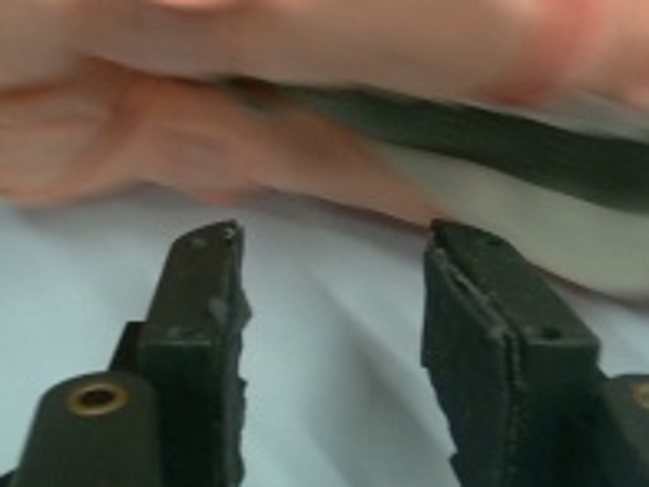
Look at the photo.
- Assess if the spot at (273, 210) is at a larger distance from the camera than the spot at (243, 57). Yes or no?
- Yes.
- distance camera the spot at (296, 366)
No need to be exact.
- Roughly 14 centimeters.
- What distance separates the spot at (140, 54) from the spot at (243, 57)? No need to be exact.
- Roughly 2 centimeters.
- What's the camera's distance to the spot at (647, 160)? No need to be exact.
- Roughly 13 centimeters.
